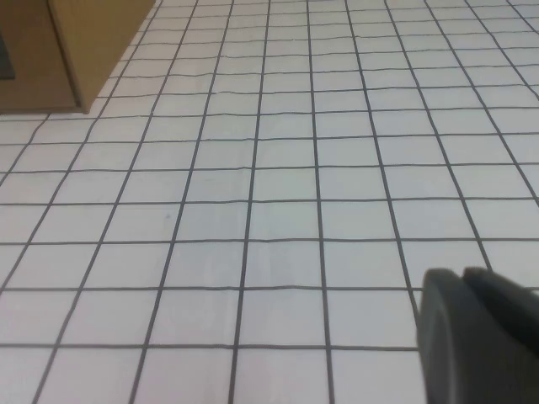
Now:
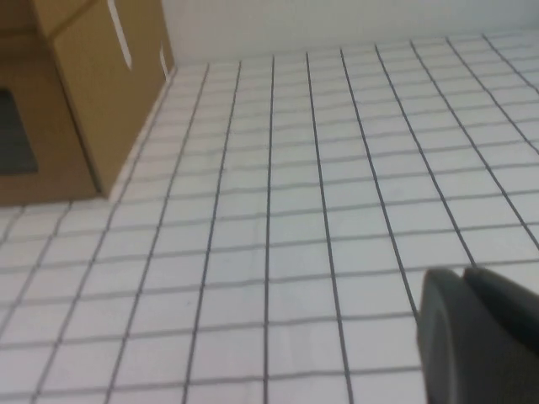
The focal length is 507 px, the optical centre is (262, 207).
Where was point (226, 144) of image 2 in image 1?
[217, 68]
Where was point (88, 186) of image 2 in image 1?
[68, 98]
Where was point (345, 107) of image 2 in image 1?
[344, 40]
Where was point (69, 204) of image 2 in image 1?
[47, 116]
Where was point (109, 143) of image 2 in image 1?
[92, 54]
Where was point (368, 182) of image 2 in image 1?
[361, 114]
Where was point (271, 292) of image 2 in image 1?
[254, 211]
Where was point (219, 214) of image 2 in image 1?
[205, 135]
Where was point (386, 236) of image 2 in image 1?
[376, 165]
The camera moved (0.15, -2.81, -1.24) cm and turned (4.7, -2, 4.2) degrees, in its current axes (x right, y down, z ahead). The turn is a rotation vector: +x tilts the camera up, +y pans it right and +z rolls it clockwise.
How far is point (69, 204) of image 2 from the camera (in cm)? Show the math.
In image 1: (47, 116)
Lens distortion: small
With the camera's turn undone = (47, 116) rotated by (-4.7, 2, -4.2) degrees = (65, 174)
Shift in y = 174 − 204 = -30 px
Pixels from centre = 174 − 207 = -33 px
Depth = (focal length × move down − pixels from centre × move ahead) / shift = (507 × (-2.81) − (-33) × (-1.24)) / (-30) = (-1424.67 − 40.92) / (-30) = -1465.59 / (-30) = 48.9 cm
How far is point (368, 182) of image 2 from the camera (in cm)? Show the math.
In image 1: (361, 114)
Lens distortion: small
With the camera's turn undone = (361, 114) rotated by (-4.7, 2, -4.2) degrees = (373, 148)
Shift in y = 148 − 182 = -34 px
Pixels from centre = 148 − 207 = -59 px
Depth = (focal length × move down − pixels from centre × move ahead) / shift = (507 × (-2.81) − (-59) × (-1.24)) / (-34) = (-1424.67 − 73.16) / (-34) = -1497.83 / (-34) = 44.1 cm
